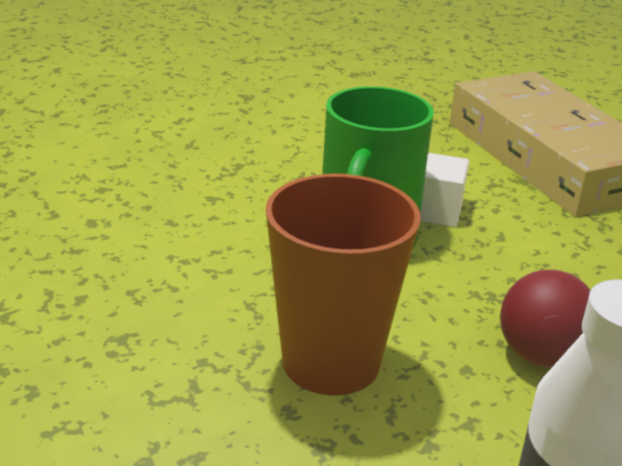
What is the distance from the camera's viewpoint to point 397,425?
483mm

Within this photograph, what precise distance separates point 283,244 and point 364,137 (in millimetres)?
143

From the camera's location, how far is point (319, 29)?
1.010 meters

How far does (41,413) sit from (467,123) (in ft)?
1.502

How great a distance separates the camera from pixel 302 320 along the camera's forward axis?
0.472m

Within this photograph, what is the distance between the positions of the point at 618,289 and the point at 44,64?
0.700 meters

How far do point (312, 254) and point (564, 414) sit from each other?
0.515 feet

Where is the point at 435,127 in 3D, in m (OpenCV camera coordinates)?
(0.111, -0.094, 0.805)

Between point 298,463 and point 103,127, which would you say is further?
point 103,127

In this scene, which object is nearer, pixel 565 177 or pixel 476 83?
pixel 565 177

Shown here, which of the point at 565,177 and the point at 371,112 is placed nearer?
the point at 371,112

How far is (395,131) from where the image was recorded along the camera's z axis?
565mm

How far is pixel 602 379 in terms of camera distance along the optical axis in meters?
0.315

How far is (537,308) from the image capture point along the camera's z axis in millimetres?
500

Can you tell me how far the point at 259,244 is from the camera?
62.8 cm

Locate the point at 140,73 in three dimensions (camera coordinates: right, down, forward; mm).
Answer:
(-166, -155, 878)

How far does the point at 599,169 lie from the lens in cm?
66.5
